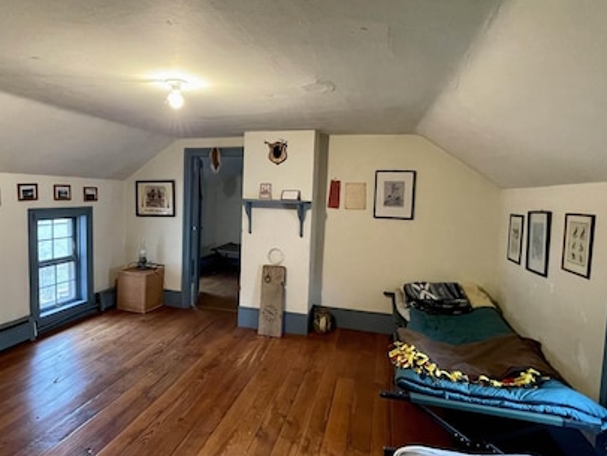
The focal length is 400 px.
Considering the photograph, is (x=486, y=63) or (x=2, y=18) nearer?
(x=2, y=18)

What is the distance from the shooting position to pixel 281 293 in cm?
432

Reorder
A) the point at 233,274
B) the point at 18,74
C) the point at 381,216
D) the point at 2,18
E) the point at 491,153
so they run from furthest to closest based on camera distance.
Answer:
1. the point at 233,274
2. the point at 381,216
3. the point at 491,153
4. the point at 18,74
5. the point at 2,18

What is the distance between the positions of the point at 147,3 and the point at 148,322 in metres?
3.93

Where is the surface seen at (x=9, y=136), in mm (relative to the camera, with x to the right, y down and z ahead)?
(-2441, -756, 3017)

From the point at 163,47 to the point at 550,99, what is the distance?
5.63 ft

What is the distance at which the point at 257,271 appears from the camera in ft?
14.6

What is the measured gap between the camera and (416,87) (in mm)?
2464

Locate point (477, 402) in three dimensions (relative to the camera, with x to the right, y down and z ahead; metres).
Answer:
(0.94, 0.96, 2.34)

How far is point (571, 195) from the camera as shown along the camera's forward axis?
267 centimetres

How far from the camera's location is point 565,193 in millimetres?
2759

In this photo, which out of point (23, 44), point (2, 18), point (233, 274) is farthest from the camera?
point (233, 274)

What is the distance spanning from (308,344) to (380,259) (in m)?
1.23

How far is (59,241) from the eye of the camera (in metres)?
4.33

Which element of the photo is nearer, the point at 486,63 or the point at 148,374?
the point at 486,63

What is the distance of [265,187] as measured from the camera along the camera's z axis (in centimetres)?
431

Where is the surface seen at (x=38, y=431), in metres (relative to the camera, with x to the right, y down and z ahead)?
(-1.70, 1.29, 2.40)

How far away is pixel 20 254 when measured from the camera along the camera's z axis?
145 inches

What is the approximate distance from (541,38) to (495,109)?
86 cm

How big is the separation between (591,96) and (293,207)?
2.98 metres

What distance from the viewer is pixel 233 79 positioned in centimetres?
232

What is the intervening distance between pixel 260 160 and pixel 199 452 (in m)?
2.85

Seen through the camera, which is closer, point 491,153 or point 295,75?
point 295,75
